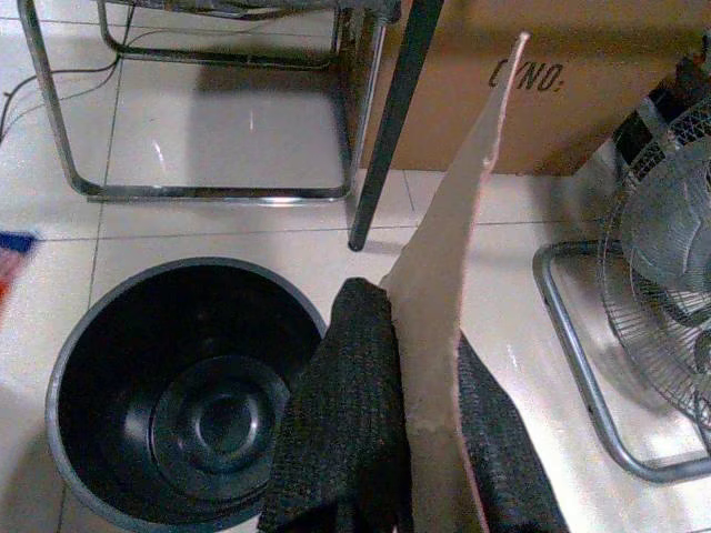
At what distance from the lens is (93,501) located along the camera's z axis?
363mm

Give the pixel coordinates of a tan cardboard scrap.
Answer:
(462, 254)

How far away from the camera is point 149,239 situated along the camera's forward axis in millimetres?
776

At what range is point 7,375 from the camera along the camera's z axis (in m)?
0.640

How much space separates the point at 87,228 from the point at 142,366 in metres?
0.344

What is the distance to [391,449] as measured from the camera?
0.195 feet

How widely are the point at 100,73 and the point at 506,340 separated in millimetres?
968

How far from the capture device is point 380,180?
667 mm

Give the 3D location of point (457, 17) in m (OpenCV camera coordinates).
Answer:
(0.142, -0.352, 0.636)

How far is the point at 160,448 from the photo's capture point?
61.2 cm

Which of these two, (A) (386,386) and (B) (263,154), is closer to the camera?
(A) (386,386)

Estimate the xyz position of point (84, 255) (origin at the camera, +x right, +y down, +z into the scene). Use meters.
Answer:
(-0.455, -0.013, 0.742)

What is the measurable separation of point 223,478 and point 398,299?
0.641 metres

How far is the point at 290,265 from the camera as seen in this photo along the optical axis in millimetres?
799

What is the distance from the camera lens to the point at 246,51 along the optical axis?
1.026 m

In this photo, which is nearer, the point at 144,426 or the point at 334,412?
the point at 334,412

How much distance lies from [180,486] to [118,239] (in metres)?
0.419

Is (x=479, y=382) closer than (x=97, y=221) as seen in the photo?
Yes
